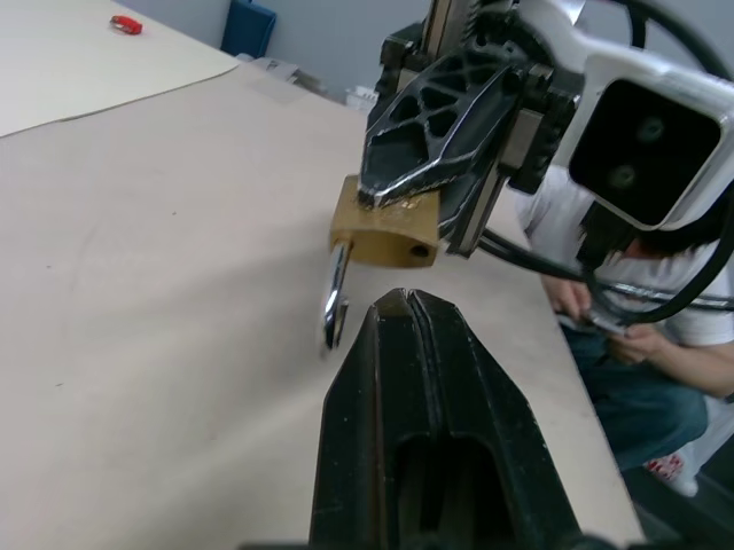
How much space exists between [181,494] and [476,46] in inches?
6.83

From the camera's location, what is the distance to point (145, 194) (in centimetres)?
27.2

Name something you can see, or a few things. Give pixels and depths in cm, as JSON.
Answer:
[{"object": "brass padlock", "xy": [387, 229], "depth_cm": 10.0}]

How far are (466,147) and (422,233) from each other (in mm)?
30

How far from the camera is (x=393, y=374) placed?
6.6cm

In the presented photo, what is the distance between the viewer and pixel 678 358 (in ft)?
2.87

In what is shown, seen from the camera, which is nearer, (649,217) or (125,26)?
(649,217)

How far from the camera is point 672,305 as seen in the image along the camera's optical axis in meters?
0.20

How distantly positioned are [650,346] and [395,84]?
0.91m

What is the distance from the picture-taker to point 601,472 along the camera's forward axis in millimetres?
234

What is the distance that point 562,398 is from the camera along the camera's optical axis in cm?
27.5

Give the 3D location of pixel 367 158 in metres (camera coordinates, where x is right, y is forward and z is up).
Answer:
(0.000, 0.107, 0.029)

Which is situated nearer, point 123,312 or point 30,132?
point 123,312

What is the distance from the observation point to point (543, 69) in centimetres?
14.0

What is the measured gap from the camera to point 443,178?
0.11m

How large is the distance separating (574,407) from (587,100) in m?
0.19

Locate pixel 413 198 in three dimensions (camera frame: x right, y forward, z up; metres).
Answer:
(0.011, 0.107, 0.019)

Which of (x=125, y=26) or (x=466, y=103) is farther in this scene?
(x=125, y=26)
